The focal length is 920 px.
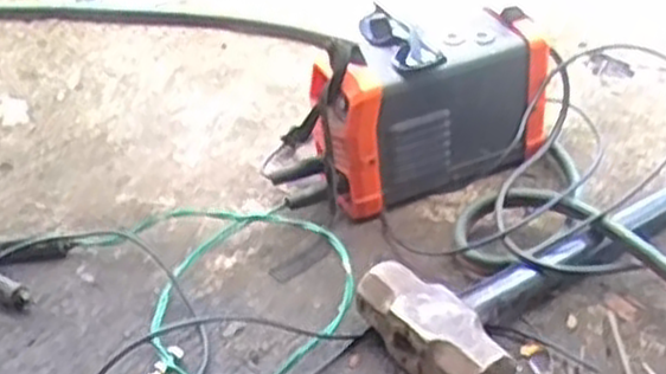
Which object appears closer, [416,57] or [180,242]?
[416,57]

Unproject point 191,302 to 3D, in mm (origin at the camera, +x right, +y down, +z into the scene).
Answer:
(-133, 110, 887)

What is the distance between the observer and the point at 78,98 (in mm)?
1201

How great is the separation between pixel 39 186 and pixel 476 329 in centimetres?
56.1

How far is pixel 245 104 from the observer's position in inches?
45.74

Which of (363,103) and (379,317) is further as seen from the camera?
(363,103)

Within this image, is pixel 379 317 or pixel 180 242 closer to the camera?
pixel 379 317

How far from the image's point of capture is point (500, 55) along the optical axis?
90.9 cm

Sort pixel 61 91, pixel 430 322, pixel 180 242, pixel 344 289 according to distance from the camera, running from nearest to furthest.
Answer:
pixel 430 322
pixel 344 289
pixel 180 242
pixel 61 91

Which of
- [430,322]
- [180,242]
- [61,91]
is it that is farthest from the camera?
[61,91]

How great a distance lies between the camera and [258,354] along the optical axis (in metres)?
0.848

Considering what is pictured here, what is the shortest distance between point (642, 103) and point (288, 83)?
443mm

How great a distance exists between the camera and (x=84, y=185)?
3.499 feet

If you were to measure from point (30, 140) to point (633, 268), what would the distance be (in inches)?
28.35

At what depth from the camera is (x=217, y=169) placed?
106.9 cm

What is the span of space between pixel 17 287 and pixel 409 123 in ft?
1.344

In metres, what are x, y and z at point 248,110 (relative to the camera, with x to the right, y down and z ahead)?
(-0.102, -0.093, 1.148)

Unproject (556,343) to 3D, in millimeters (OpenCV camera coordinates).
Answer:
(200, 141, 807)

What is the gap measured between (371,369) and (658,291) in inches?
11.18

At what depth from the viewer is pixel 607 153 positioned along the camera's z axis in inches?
40.12

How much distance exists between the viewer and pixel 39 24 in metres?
1.348

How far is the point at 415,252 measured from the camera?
0.911 meters

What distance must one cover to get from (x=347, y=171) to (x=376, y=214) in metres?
0.066
